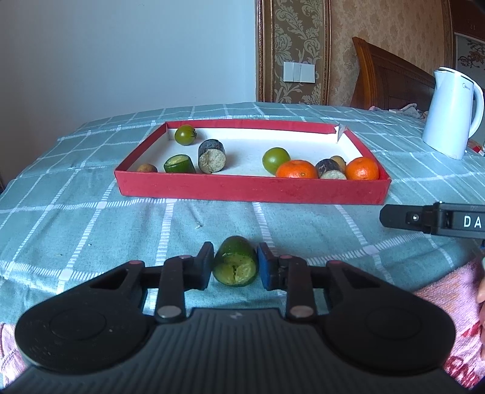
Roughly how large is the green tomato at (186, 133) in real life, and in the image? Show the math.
True size: about 3.5 cm
Opposite edges: (179, 143), (192, 126)
Apparent size = sqrt((192 - 179)^2 + (143 - 126)^2) = 21 px
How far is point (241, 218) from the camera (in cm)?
21.8
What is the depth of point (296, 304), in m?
0.065
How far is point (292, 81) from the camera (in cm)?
88.2
